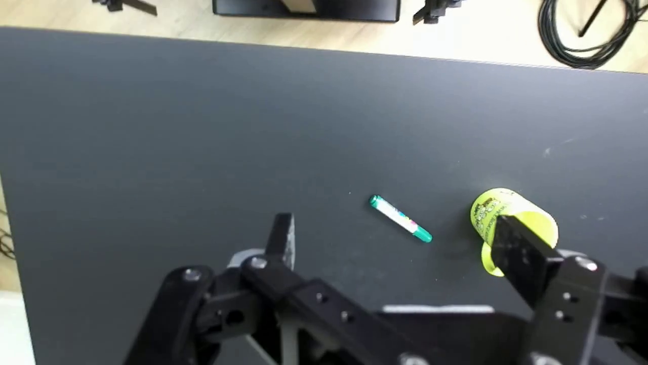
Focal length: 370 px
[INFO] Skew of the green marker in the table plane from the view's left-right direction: 37 degrees
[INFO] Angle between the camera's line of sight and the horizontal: 73 degrees
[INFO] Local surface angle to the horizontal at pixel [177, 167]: 0 degrees
